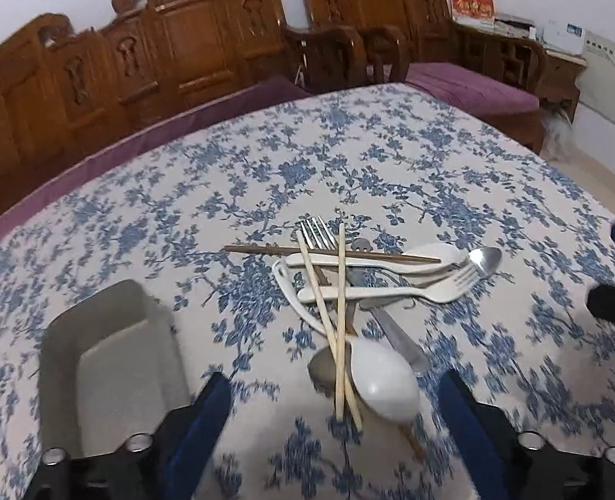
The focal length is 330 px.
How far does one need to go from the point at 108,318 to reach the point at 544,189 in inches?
21.12

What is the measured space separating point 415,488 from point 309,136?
0.483 meters

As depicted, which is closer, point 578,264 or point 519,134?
point 578,264

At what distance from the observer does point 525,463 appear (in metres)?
0.053

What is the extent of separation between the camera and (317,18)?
3.604ft

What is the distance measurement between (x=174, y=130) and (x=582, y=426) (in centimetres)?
114.6

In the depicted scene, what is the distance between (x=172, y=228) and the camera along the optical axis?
38.0 cm

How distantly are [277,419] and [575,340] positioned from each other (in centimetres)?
25.7

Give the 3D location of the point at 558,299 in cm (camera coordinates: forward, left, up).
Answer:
(23.8, -23.2, -3.9)

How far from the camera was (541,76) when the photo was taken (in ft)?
2.882

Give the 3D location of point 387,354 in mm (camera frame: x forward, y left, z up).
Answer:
(201, -52, -68)

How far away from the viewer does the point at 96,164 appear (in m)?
0.908

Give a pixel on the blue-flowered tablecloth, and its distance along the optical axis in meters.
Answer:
(443, 183), 0.375 meters

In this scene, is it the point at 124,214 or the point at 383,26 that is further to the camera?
the point at 383,26

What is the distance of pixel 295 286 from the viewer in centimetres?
28.9

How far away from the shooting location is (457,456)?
167 mm

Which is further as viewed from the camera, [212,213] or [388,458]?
[212,213]

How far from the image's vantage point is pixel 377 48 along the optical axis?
2.710 feet
